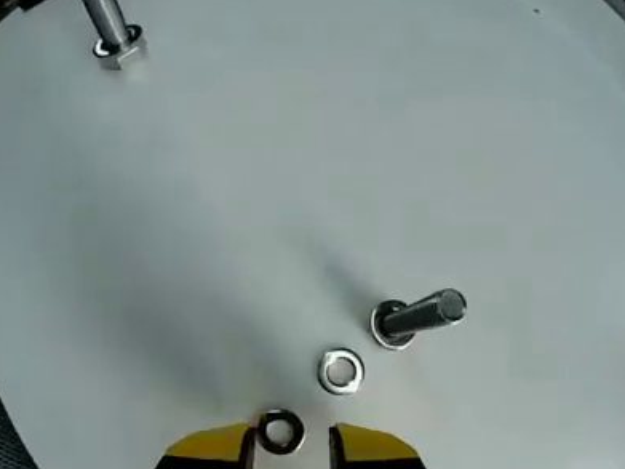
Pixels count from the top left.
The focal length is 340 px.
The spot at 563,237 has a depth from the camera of 0.16 metres.
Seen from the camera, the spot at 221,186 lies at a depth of 0.15 metres.
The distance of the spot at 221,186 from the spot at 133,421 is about 0.11 metres.
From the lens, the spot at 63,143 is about 0.16 metres away.
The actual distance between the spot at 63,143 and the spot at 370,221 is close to 0.18 metres.
